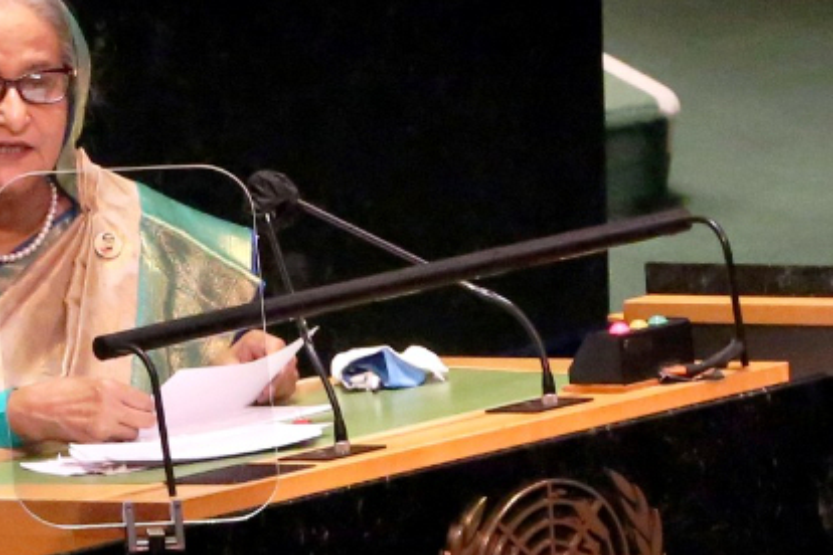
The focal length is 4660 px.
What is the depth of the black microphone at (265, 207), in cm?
634.4
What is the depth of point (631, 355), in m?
6.87
